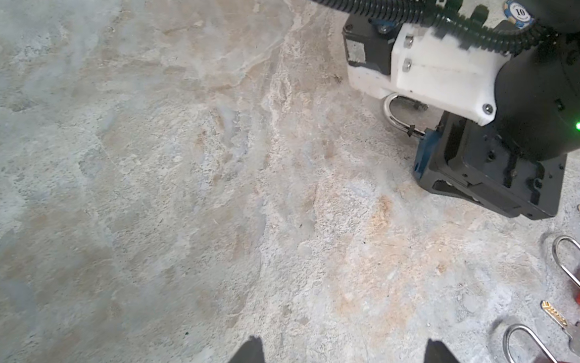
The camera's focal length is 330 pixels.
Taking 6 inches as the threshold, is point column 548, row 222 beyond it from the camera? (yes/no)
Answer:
Yes.
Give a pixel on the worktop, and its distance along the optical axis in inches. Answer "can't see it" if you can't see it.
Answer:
column 89, row 159, 10.1 inches
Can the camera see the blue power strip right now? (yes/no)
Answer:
No.
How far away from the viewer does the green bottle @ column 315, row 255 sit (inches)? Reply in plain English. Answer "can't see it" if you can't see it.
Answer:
can't see it
